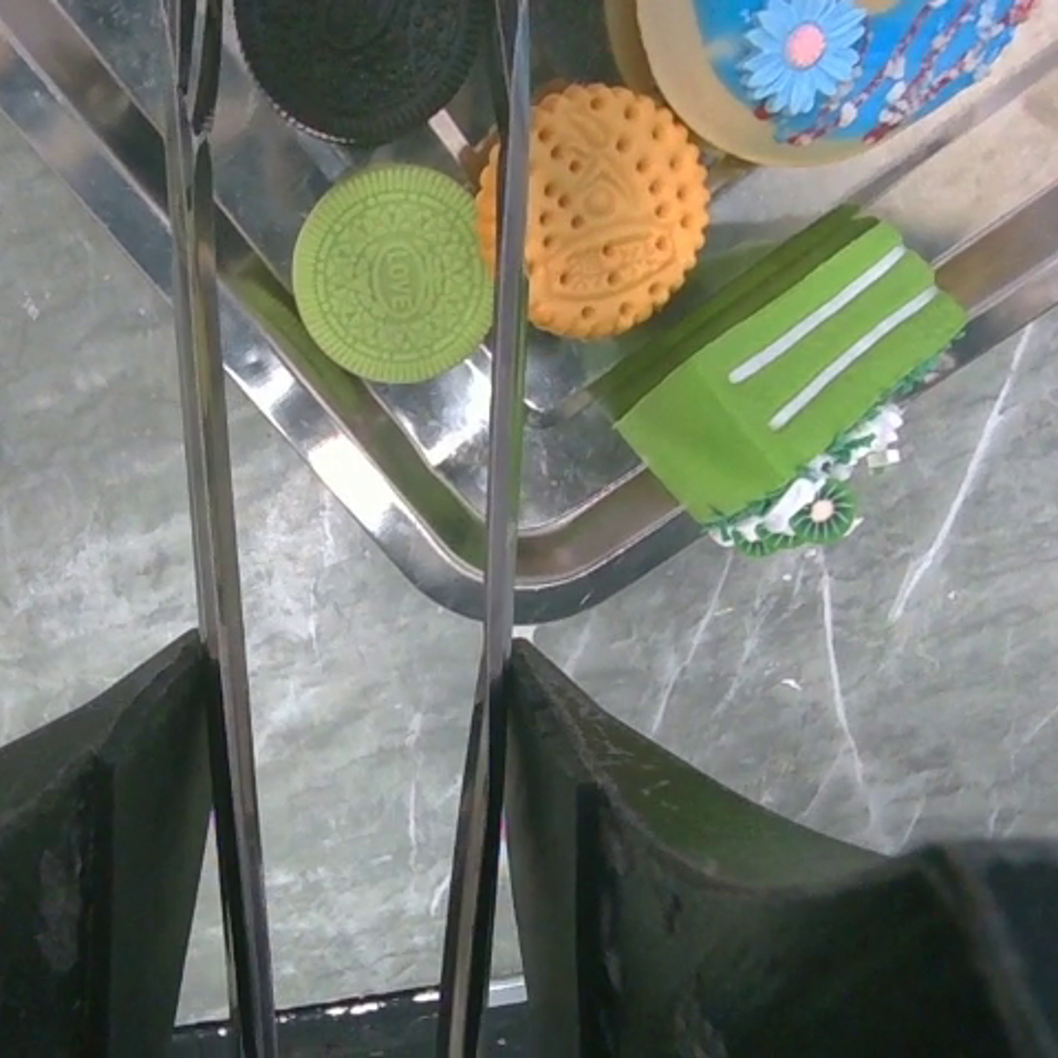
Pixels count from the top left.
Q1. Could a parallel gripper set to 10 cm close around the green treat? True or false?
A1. True

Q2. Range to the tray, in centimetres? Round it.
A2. 22 cm.

